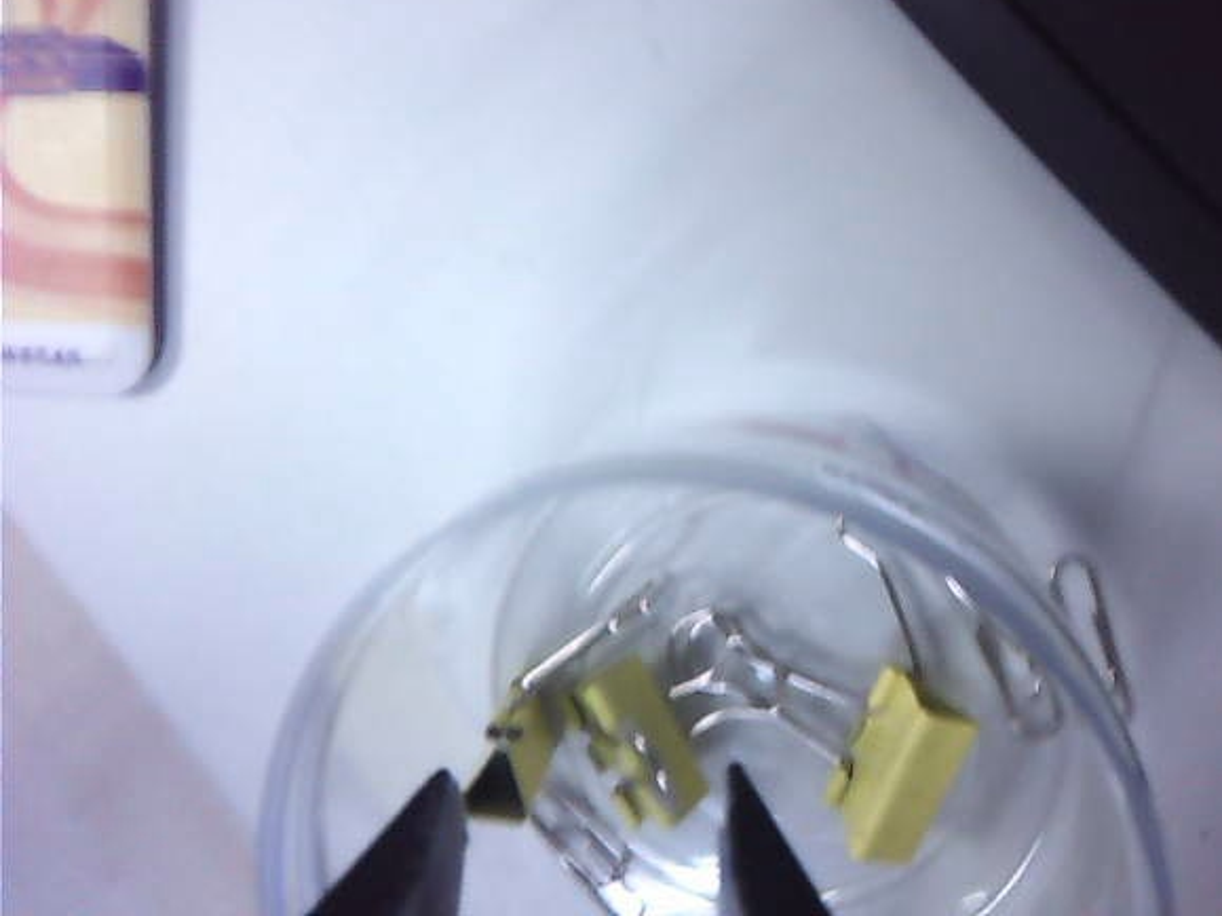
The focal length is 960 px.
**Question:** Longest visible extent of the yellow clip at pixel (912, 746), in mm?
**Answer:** It measures roughly 29 millimeters.

